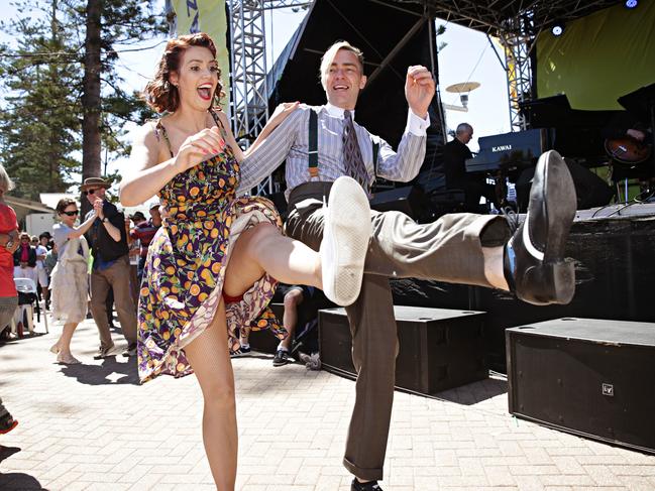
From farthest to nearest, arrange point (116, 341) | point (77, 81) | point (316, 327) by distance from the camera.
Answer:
point (77, 81), point (116, 341), point (316, 327)

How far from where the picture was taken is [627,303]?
3.61 m

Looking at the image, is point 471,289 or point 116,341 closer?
point 471,289

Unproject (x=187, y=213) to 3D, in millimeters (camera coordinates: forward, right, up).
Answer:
(2047, -581, 134)

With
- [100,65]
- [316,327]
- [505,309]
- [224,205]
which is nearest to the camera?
[224,205]

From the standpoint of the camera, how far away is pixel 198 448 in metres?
3.12

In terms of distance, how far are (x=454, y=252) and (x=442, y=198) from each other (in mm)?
6172

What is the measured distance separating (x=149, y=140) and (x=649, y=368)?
8.85 ft

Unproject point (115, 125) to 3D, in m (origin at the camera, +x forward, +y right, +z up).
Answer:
(15.74, -6.75, 3.82)

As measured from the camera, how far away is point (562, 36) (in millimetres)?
12086

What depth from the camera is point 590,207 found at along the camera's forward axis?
466cm

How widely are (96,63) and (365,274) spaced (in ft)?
44.9

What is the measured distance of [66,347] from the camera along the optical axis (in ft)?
20.4

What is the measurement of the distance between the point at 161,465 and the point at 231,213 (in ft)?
5.61

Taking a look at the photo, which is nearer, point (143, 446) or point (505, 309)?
point (143, 446)

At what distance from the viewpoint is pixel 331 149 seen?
2299 millimetres

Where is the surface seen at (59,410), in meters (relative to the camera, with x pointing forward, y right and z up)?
(4.16, -2.26, -1.39)

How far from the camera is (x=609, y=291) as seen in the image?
3.71 meters

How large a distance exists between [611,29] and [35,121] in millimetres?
19524

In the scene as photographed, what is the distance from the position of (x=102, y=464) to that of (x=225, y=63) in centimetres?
719

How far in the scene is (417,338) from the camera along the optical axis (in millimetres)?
3982

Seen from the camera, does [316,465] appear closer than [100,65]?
Yes

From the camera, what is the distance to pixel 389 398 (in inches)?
77.4
